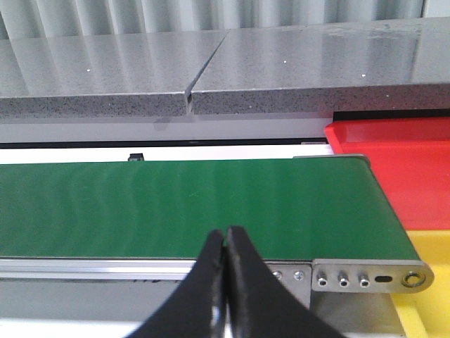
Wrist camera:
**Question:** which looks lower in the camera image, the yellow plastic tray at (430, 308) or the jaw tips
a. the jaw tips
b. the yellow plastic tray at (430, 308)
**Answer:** b

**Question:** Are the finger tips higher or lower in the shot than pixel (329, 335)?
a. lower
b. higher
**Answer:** b

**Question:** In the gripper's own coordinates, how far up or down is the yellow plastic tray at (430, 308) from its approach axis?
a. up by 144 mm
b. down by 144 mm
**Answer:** b

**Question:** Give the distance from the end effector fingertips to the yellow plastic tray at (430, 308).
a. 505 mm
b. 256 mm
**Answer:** b

